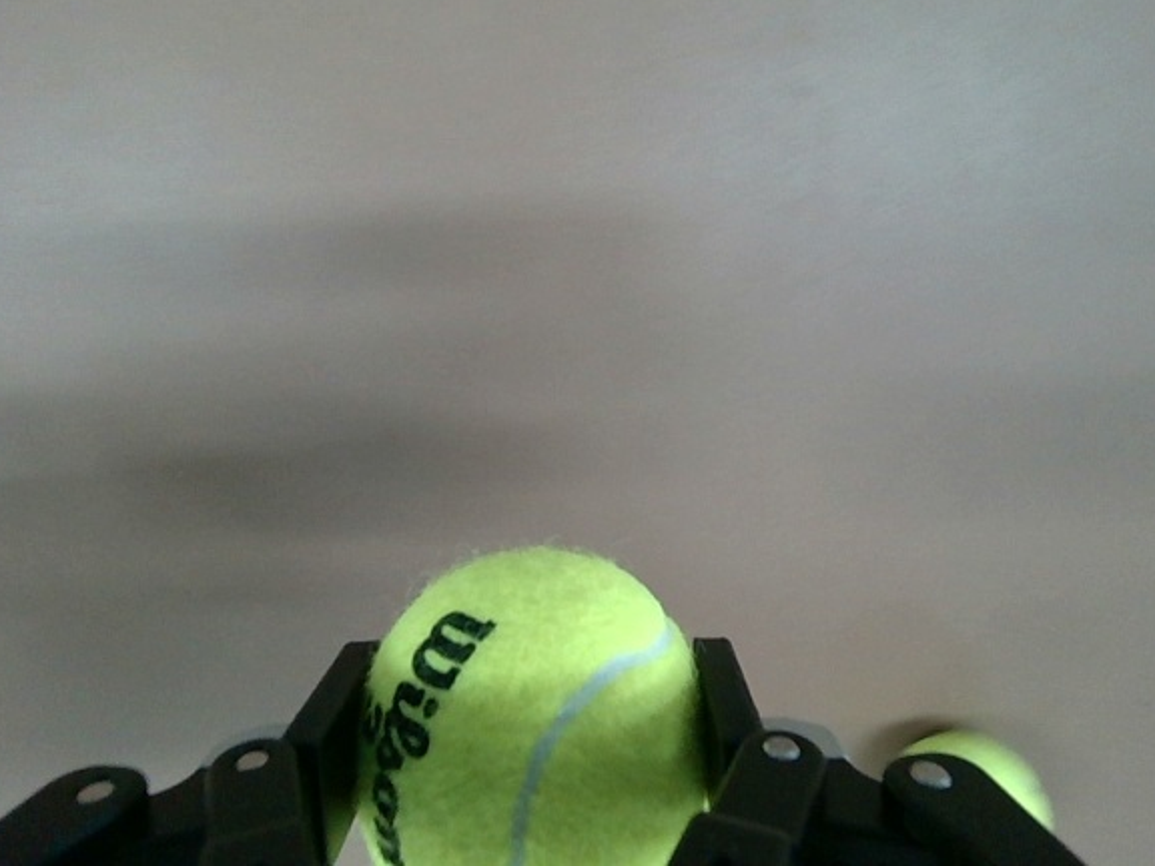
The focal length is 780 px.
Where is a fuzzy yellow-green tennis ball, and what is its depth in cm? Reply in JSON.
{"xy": [528, 730], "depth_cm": 11.5}
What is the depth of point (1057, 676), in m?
0.383
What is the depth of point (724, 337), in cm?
34.6
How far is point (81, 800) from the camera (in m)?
0.100
